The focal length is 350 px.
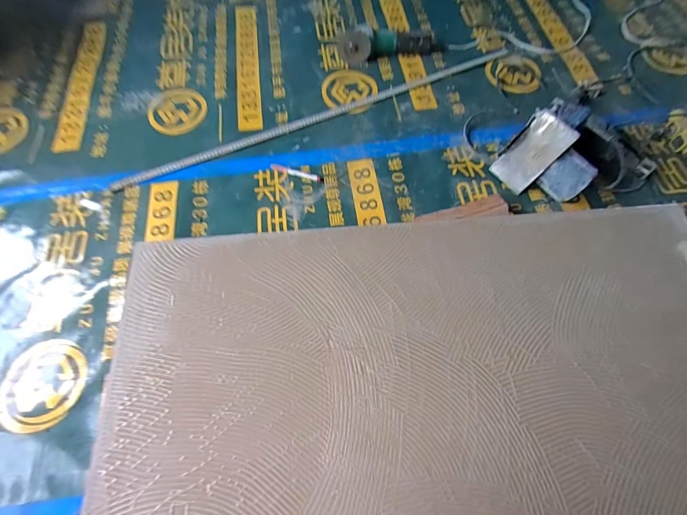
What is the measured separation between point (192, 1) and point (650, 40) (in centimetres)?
143.2

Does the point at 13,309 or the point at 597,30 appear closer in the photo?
the point at 13,309

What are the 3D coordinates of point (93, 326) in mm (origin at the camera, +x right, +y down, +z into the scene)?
(-525, 144, 727)

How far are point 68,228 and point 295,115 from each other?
2.050 ft

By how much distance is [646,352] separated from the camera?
0.61 meters

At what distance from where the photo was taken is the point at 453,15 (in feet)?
3.69

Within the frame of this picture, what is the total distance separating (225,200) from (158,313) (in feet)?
1.00

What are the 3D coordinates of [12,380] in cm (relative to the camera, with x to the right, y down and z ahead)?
(-64.1, 23.8, 67.2)

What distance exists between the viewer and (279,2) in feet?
3.79

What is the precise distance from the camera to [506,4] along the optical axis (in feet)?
3.65

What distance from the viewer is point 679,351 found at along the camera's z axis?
61.2 cm

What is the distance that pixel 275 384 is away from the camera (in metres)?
0.61

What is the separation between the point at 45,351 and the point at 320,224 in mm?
623

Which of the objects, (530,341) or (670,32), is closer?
(530,341)

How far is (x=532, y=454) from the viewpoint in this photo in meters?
0.57

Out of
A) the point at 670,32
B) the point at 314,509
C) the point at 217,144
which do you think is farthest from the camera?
the point at 670,32

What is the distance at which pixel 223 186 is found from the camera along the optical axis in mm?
860

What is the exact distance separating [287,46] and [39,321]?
98.1 cm

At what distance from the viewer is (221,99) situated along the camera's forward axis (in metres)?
0.98

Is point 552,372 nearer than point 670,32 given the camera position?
Yes

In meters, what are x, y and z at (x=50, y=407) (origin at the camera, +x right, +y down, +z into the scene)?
(-0.548, 0.281, 0.649)

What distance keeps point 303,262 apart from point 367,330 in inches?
7.46

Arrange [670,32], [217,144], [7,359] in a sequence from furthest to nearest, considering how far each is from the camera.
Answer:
[670,32] > [217,144] > [7,359]
